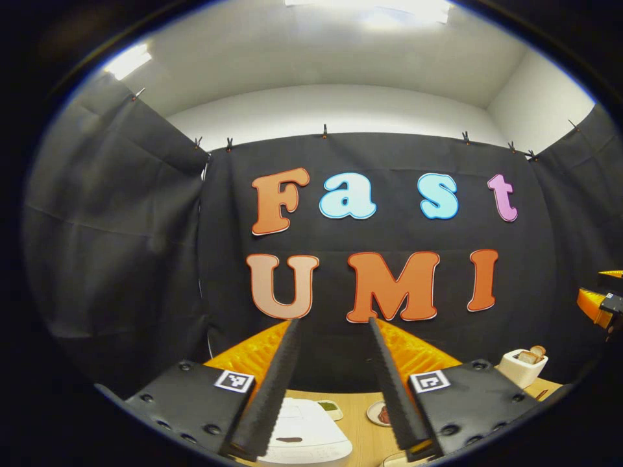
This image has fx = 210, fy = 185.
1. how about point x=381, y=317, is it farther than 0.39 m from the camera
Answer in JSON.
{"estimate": true}
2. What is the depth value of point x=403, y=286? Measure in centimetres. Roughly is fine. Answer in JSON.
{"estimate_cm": 68}
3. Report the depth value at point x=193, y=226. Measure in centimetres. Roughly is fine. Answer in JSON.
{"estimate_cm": 93}
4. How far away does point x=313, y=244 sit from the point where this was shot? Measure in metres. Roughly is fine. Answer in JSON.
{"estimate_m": 0.83}
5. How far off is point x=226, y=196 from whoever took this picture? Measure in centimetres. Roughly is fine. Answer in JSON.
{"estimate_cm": 97}
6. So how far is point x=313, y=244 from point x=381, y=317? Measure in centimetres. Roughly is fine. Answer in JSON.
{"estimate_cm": 42}
